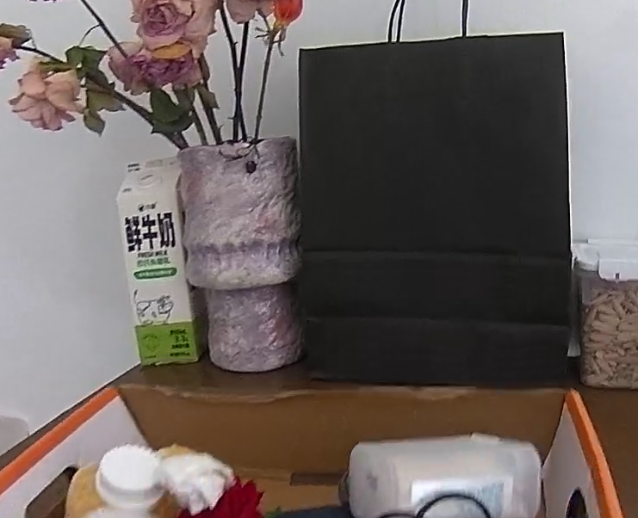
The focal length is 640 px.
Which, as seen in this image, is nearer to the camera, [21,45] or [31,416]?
[21,45]

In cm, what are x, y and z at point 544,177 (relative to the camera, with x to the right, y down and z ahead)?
(19.2, -7.5, 52.9)

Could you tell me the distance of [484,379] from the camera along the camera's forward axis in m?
0.580

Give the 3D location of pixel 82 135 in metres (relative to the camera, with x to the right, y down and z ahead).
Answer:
(-0.319, -0.177, 0.824)

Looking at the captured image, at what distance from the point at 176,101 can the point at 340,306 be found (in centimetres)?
28.0

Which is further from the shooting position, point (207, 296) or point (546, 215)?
point (207, 296)

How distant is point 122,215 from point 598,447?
56.3 centimetres

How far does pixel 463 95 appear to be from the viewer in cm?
55.4

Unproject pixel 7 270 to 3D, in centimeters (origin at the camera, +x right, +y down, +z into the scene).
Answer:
(-48.6, 0.1, 92.1)

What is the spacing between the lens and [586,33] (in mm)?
593

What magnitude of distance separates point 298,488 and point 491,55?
39.7cm

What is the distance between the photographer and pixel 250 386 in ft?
2.089

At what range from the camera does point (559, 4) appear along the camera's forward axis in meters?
0.597

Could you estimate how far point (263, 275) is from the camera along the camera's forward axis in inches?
25.43

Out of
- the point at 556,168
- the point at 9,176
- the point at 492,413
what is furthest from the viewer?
the point at 9,176

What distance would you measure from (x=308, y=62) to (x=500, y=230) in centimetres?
24.1

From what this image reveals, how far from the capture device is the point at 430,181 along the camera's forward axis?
1.889 feet

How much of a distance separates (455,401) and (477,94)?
28.7 cm

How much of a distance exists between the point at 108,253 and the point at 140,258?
163 mm

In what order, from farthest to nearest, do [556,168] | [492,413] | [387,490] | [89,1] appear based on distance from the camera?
[89,1]
[556,168]
[492,413]
[387,490]

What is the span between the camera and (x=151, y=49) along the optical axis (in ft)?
1.748

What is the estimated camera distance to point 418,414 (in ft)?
1.338

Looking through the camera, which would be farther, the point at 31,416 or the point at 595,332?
the point at 31,416
